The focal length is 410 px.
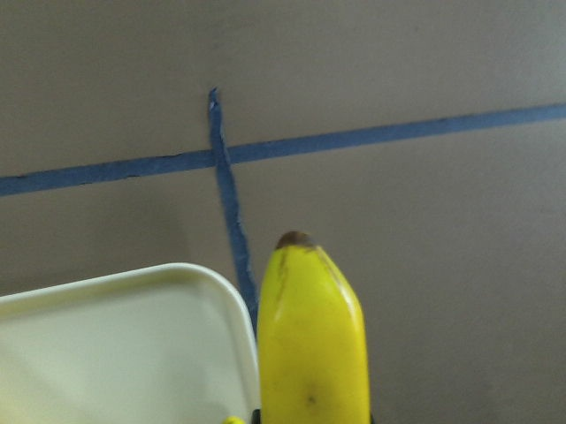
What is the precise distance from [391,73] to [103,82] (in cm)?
16.9

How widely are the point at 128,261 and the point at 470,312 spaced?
0.20 meters

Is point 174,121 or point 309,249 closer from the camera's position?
point 309,249

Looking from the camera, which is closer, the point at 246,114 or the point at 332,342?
the point at 332,342

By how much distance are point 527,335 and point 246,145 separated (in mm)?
203

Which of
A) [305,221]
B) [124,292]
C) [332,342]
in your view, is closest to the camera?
[332,342]

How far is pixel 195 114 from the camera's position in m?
0.23

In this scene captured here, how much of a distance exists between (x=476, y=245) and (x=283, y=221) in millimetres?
120

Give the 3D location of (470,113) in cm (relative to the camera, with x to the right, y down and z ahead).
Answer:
(11.9, -6.4, 26.2)

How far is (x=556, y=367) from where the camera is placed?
248mm

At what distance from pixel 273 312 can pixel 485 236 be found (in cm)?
18.6

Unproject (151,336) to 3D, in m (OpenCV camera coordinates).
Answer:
(-0.067, 0.062, 0.208)

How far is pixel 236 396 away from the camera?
0.691 feet

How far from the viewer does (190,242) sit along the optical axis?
0.22 metres

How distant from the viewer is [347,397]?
114 mm

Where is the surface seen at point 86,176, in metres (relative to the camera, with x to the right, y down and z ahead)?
(-0.103, -0.020, 0.216)

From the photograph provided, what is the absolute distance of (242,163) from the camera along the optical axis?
9.11 inches

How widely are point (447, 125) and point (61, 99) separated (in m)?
0.23

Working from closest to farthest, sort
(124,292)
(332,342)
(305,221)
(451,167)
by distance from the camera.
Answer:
(332,342)
(124,292)
(305,221)
(451,167)

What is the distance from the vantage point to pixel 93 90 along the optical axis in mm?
222

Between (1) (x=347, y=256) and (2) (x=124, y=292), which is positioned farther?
(1) (x=347, y=256)

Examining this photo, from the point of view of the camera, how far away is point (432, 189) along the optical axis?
25.0 centimetres

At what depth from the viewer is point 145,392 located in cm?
20.4
